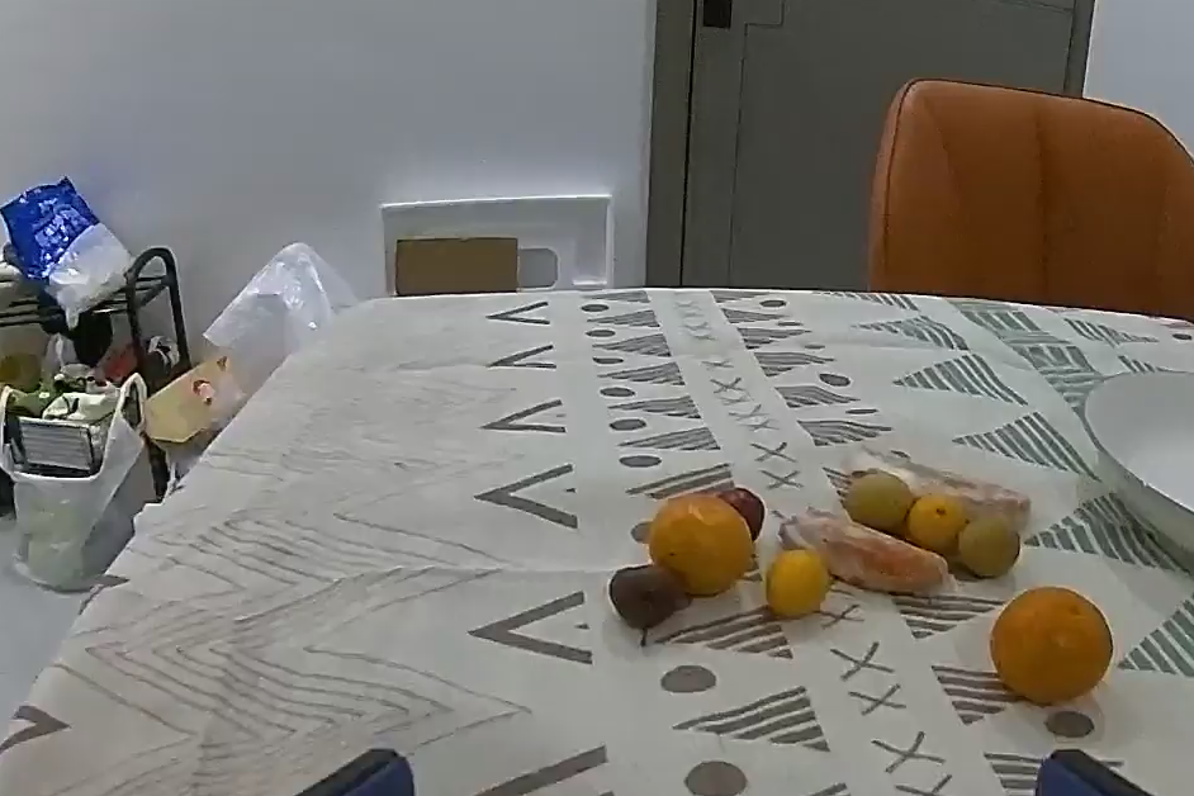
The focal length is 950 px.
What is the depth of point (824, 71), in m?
1.699
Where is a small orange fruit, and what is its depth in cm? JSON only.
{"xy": [1052, 639], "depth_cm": 30.8}
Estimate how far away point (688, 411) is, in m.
0.497
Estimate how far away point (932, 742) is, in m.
0.300
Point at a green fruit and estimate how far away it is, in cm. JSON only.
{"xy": [876, 496], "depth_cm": 40.3}
